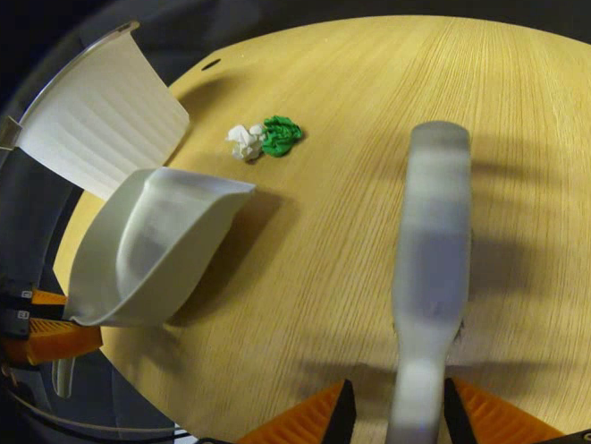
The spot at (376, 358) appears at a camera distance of 0.147 m.
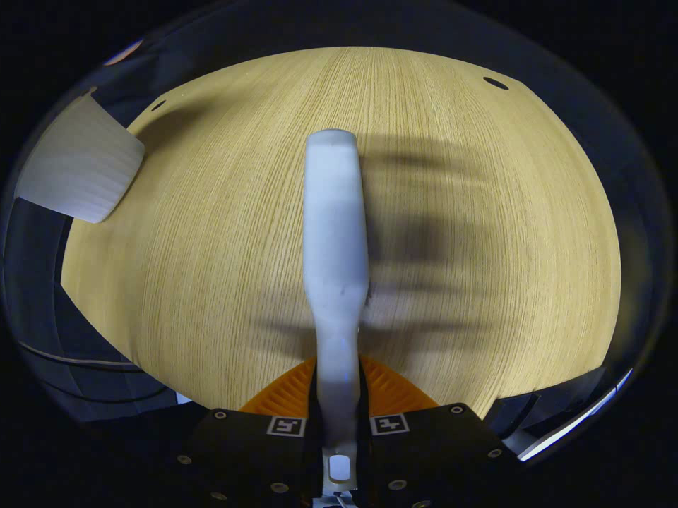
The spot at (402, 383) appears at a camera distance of 0.094 m.
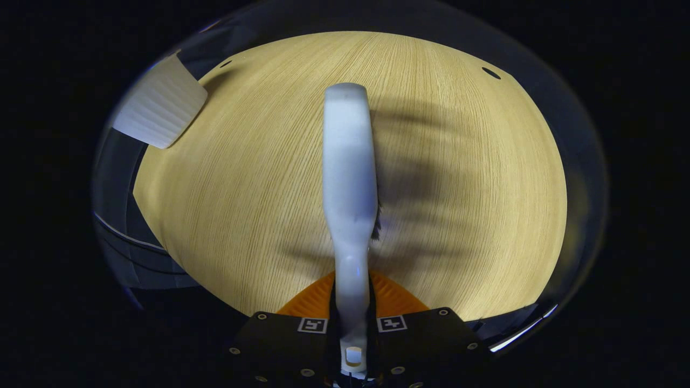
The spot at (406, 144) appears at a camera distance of 0.145 m.
